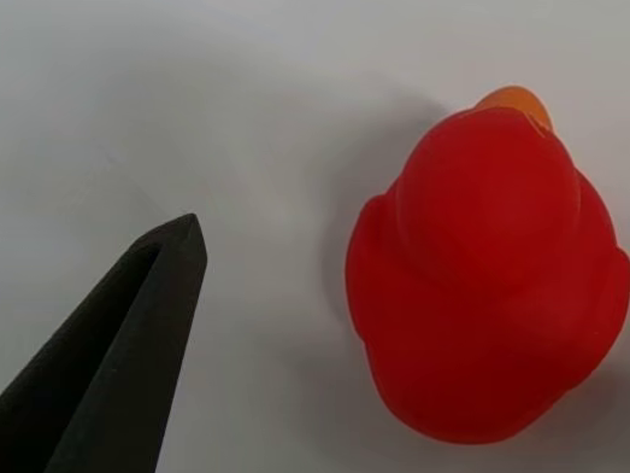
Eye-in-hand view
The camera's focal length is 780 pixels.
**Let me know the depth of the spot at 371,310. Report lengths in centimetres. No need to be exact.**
12 centimetres

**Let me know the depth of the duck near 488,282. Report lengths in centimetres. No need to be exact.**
11 centimetres

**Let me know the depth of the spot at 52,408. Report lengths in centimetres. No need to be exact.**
9 centimetres

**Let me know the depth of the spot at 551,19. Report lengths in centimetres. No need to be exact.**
15 centimetres

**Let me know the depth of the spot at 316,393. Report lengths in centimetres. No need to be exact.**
15 centimetres

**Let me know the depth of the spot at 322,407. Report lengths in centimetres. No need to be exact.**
15 centimetres

